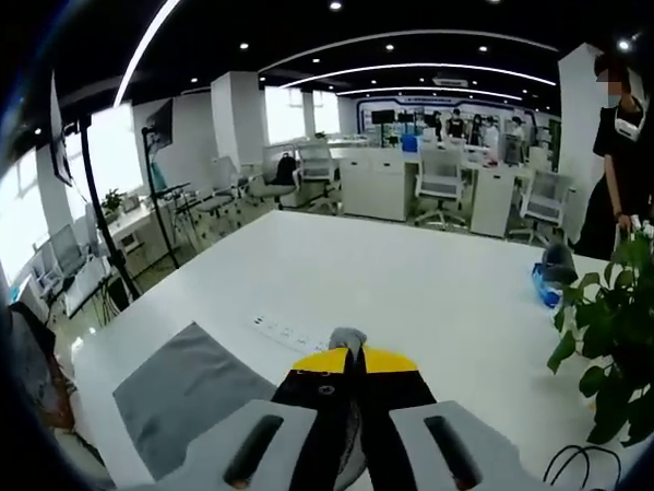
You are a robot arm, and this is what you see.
**What depth does the camera see the white table at <424, 295> at in centimeters?**
About 51.4 centimetres.

**Is pixel <345, 187> further away from the camera than the white worktop at <402, 284>?**
Yes.

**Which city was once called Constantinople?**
Istanbul

**Compute the depth of pixel <494, 109> in camera coordinates. [centimeters]**
About 421.7 centimetres.

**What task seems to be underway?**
The gripper seems to be handling a piece of grey material over the table, perhaps with the grey cloth lying nearby.

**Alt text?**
A gripper reaches over a white table with a grey cloth on it in a bright open-plan office.

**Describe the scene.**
A gripper with black and yellow parts is held over a large white table, where a grey cloth lies to the left and a leafy green plant stands to the right. Behind it is an office with desks, mesh-backed chairs and strip lights on a dark ceiling. A person in dark clothes stands at the right, and more people are in the background.

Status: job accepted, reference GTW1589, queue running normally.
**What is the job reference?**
GTW1589

